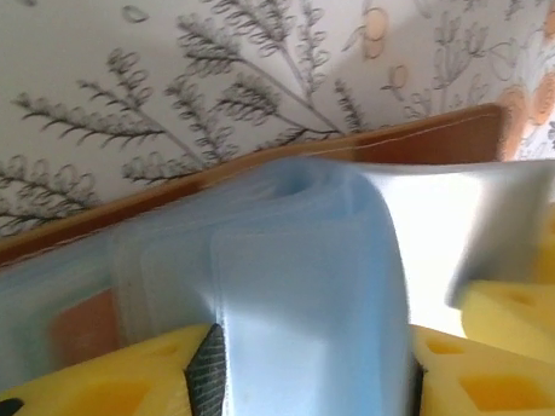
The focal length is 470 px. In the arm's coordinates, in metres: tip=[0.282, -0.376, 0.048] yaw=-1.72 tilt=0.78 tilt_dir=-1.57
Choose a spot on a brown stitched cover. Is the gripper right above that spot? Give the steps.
Brown stitched cover: at (467, 136)
Spot straight below the gripper: (288, 333)
Gap right in the image ≈ 0.103 m
Gap up in the image ≈ 0.019 m
Image right, in the arm's axes = (cos(yaw), sin(yaw)) = (cos(-1.72), sin(-1.72)) = (-0.149, -0.989)
Image up, in the arm's axes = (-sin(yaw), cos(yaw)) = (0.989, -0.149)
Move = gap right × image right + gap up × image up = 0.103 × (-0.149, -0.989) + 0.019 × (0.989, -0.149) = (0.003, -0.105) m
Goal = tip + move = (0.282, -0.376) + (0.003, -0.105) = (0.285, -0.481) m
Length of the move = √(0.003² + (-0.105)²) = 0.105 m
Lined up (within 0.02 m)? 0.105 ≥ 0.02, so no
